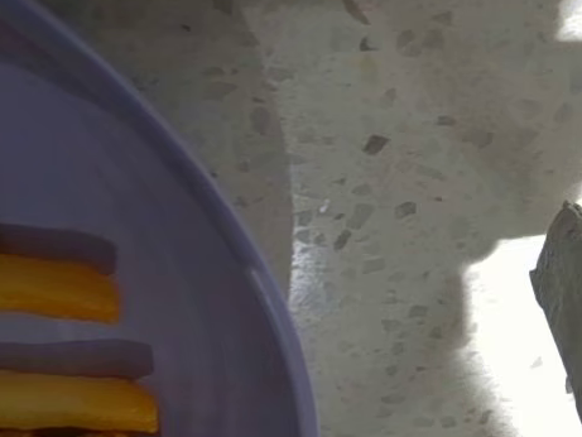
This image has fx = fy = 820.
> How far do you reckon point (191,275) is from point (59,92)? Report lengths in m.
About 0.03 meters apart.
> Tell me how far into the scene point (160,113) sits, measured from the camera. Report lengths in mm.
Looks like 120 millimeters.
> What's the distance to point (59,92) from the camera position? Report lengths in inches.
Around 5 inches.
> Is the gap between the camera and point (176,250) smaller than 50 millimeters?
no
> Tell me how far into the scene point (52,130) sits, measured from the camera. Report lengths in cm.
I'd estimate 12 centimeters.
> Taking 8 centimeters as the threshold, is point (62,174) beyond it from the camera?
yes
